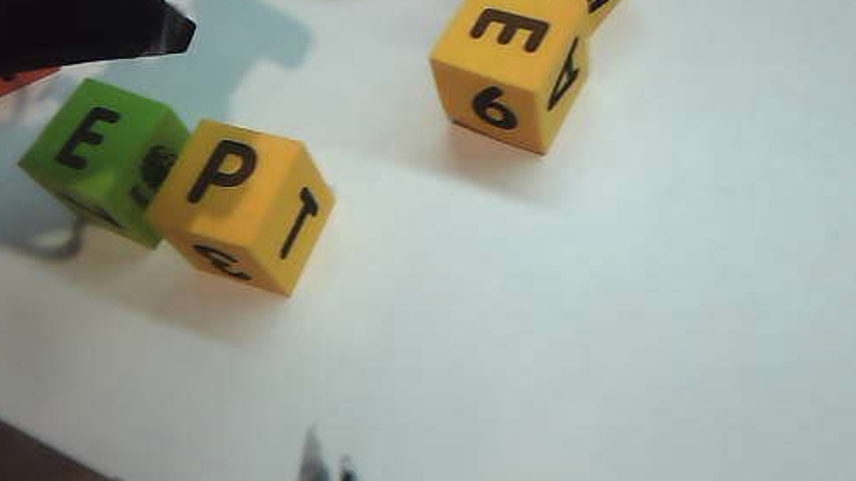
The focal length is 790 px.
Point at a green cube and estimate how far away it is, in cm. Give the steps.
Position in the image: (104, 156)
Opposite edges: (83, 214), (136, 94)
Apparent size = sqrt((136 - 83)^2 + (214 - 94)^2) = 131 px
Physical size ≈ 6.0 cm
Depth = focal length * physical size / apparent size = 790 * 6.0 / 131 = 36.2 cm
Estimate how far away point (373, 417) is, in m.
0.306
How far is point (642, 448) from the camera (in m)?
0.281
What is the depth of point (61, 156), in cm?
34.1
